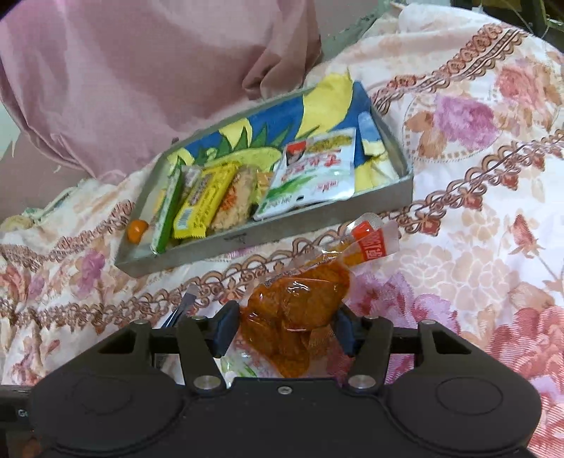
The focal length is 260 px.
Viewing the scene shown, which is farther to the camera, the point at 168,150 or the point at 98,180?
the point at 98,180

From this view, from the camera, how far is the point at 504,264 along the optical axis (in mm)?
159

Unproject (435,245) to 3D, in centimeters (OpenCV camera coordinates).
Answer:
(12.6, 0.2, 19.6)

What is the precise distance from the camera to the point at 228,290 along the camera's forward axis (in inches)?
9.45

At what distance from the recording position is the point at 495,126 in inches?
7.86

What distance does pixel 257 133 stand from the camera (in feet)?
1.29

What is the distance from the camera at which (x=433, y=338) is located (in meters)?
0.07

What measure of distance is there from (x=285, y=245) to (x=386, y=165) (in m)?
0.13

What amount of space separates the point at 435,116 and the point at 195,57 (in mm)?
541

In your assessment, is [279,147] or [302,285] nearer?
[302,285]

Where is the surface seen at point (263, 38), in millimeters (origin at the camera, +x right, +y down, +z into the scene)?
(-50, -456, 455)

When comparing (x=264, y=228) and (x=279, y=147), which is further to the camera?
(x=279, y=147)

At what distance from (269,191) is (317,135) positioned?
11.6 cm

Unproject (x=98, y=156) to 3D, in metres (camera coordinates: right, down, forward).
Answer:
(-0.508, -0.236, 0.556)

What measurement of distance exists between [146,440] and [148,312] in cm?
25.9

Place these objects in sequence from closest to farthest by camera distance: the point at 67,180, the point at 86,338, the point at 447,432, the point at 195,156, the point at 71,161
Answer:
the point at 447,432
the point at 86,338
the point at 195,156
the point at 71,161
the point at 67,180

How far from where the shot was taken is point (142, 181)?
1.347 ft

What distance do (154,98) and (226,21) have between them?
0.950ft

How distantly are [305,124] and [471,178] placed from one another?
9.59 inches

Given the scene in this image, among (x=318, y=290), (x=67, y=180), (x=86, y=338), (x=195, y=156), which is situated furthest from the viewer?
(x=67, y=180)

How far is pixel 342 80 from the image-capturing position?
32.9 cm

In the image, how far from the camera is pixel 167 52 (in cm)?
45.7

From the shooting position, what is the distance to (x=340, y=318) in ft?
0.36
